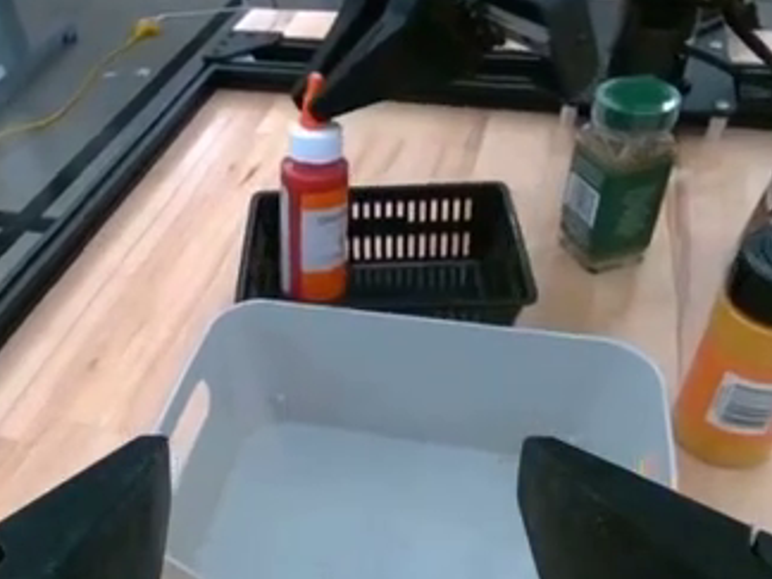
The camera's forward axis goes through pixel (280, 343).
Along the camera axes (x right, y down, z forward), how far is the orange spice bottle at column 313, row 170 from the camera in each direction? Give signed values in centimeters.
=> (1.6, -8.3, 37.1)
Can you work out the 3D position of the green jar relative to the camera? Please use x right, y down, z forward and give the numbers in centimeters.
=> (19.1, -11.0, 42.5)
